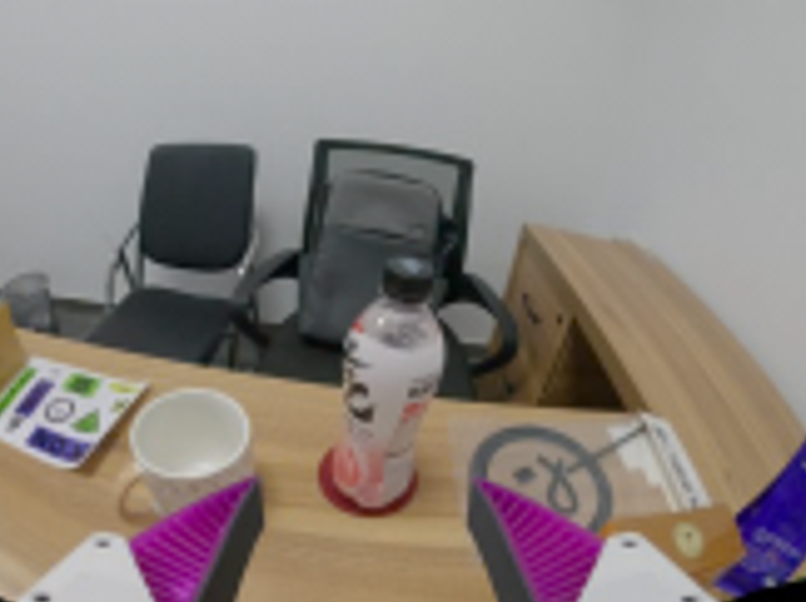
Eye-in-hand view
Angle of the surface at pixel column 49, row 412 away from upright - 89°
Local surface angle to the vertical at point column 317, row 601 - 90°
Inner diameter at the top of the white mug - 8.4 centimetres
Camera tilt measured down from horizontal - 28°
